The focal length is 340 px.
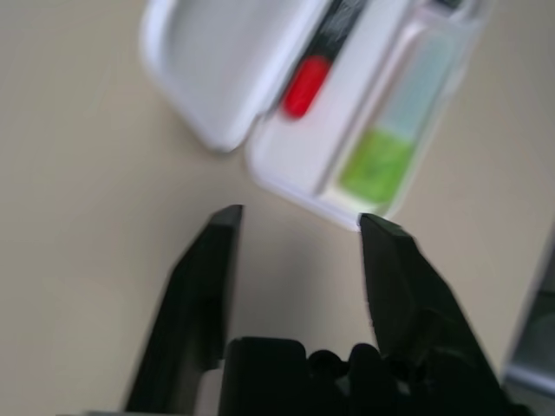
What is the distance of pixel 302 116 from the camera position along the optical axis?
19.3 centimetres

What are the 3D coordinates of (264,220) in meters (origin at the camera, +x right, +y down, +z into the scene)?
(-0.006, 0.006, 0.189)

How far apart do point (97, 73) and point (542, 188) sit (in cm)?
26.7

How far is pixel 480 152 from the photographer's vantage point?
197mm

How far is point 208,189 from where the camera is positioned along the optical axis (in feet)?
0.632

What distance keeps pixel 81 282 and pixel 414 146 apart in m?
0.196

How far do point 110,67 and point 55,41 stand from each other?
0.127 ft

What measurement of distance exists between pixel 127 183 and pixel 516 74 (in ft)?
0.784

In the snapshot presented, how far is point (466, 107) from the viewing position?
20.3 cm

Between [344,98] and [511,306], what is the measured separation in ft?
0.475

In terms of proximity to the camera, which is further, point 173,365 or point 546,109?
point 546,109

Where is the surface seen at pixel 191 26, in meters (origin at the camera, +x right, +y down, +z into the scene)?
(-0.030, -0.064, 0.120)

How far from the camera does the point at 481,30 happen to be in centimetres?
21.2

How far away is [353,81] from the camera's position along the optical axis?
0.202 m

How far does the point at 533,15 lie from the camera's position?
0.700ft

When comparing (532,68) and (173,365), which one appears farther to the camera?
(532,68)

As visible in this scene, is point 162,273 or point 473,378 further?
point 162,273

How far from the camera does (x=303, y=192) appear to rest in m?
0.190

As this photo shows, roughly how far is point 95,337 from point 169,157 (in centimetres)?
10.3

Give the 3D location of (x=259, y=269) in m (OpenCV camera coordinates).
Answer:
(-0.009, 0.032, 0.184)

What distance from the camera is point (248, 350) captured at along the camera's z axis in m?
0.064
